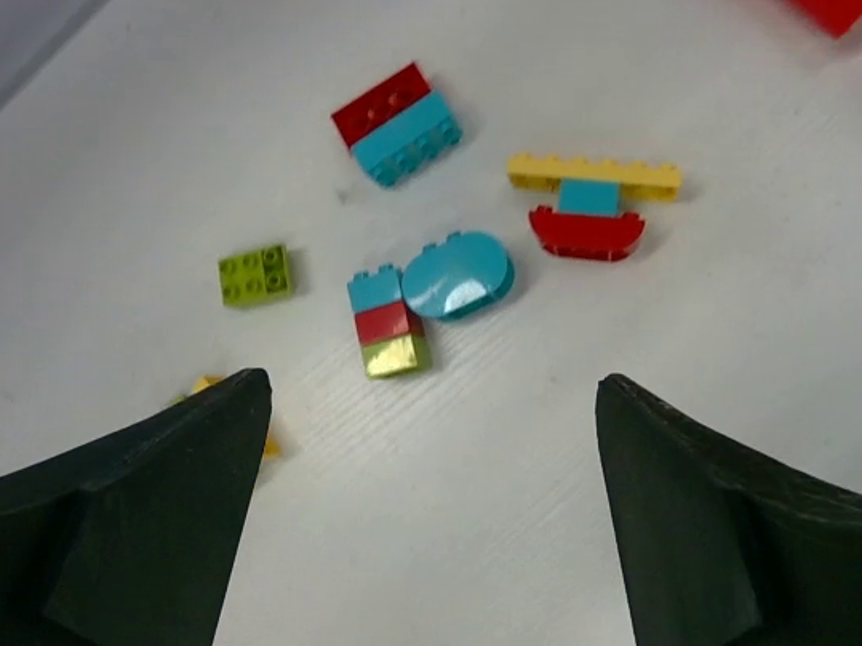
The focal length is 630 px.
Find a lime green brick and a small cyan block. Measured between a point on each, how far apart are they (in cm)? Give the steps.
Lime green brick: pixel (402, 355), depth ≈ 35.5 cm
Small cyan block: pixel (423, 131), depth ≈ 36.8 cm
Gap in the image plane ≈ 13.1 cm
Depth gap = 36.8 - 35.5 = 1.3 cm
Total distance = √(gap in the image plane² + depth gap²) = √(13.1² + 1.3²) = 13.2 cm
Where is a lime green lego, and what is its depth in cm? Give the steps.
Pixel: (253, 279)
Edges: (221, 284), (289, 270)
Span in the image = √((289 - 221)² + (284 - 270)²) = 69 px
True span ≈ 4.5 cm
Distance = focal length × true span / span in the image = 630 × 4.5 / 69 = 41.1 cm
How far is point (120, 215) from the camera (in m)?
0.448
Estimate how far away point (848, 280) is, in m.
0.334
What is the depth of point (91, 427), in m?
0.432
